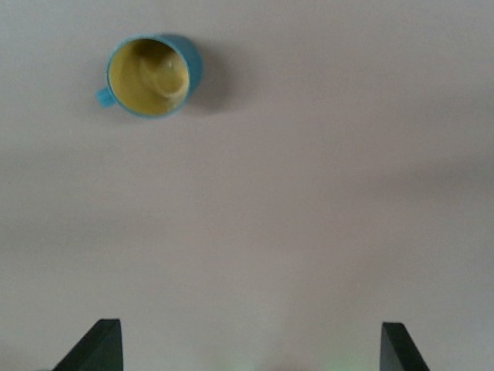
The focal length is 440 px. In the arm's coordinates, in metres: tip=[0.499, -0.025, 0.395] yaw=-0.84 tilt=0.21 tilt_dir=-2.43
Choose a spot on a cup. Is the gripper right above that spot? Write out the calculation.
Cup: pixel (156, 69)
Spot straight below the gripper: (273, 115)
Offset right in the image ≈ -0.137 m
Offset up in the image ≈ 0.057 m
Image right, in the arm's axes = (cos(yaw), sin(yaw)) = (cos(-0.84), sin(-0.84)) = (0.667, -0.745)
Image up, in the arm's axes = (-sin(yaw), cos(yaw)) = (0.745, 0.667)
Move = offset right × image right + offset up × image up = -0.137 × (0.667, -0.745) + 0.057 × (0.745, 0.667) = (-0.049, 0.140) m
Target = tip + move = (0.499, -0.025) + (-0.049, 0.140) = (0.450, 0.115) m
Distance to move = √((-0.049)² + 0.140²) = 0.148 m
Lined up (within 0.02 m)? 0.148 ≥ 0.02, so no
